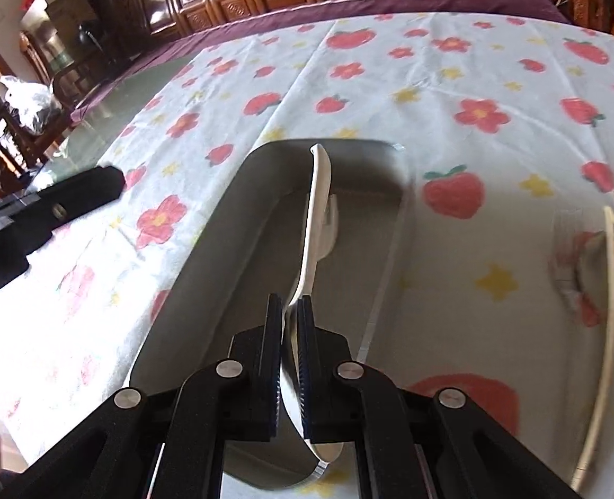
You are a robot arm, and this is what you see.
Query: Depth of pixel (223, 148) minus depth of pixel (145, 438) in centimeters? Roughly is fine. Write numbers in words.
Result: Twenty-nine centimetres.
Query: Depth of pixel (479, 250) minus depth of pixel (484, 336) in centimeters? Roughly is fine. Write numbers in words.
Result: Three centimetres.
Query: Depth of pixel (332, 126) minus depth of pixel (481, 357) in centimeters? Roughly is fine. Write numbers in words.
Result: Fifteen centimetres.
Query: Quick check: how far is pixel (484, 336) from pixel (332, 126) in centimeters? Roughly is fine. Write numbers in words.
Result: Twenty-four centimetres.
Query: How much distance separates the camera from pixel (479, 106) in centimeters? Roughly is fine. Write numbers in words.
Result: Twenty-seven centimetres.
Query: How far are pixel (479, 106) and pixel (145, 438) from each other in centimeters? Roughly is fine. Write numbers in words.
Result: Thirty-five centimetres.
